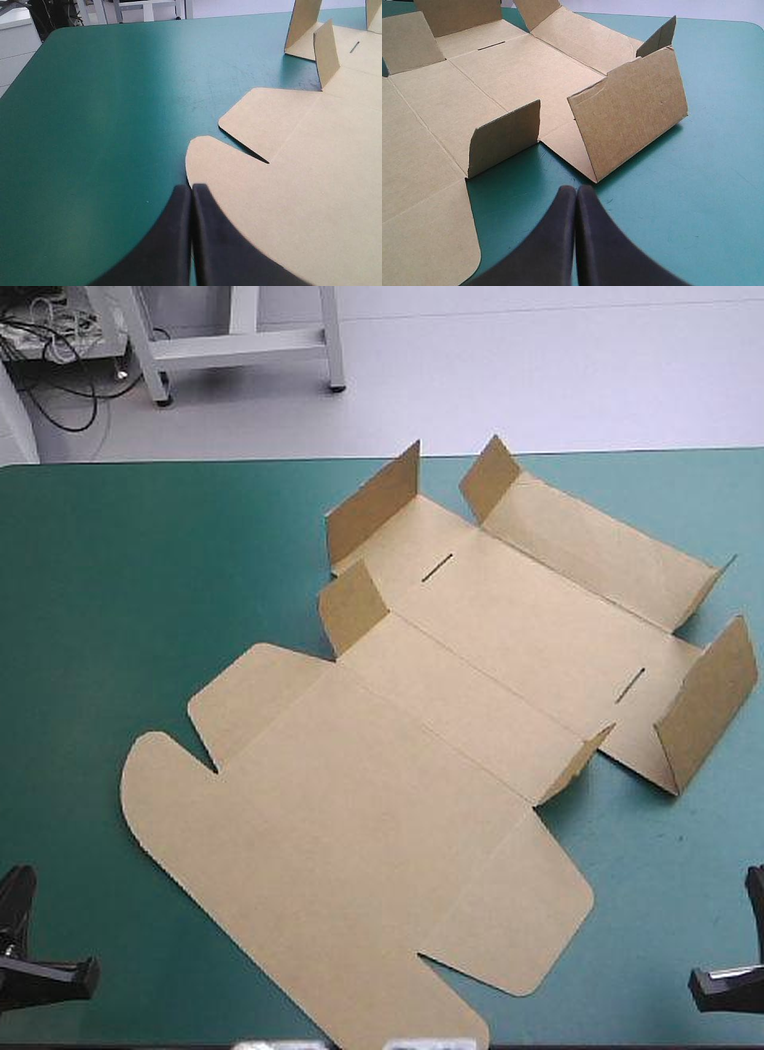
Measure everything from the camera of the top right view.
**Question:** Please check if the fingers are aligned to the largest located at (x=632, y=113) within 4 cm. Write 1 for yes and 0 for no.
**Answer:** 0

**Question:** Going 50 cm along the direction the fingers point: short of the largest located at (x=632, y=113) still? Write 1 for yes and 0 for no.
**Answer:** 0

